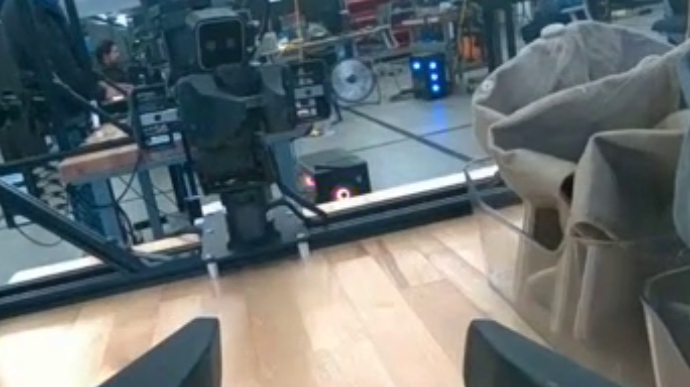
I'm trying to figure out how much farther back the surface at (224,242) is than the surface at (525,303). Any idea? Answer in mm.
249 millimeters
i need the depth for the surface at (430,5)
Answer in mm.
5082 millimeters
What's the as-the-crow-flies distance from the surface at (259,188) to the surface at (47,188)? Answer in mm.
1540 millimeters
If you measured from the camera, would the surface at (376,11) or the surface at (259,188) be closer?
the surface at (259,188)
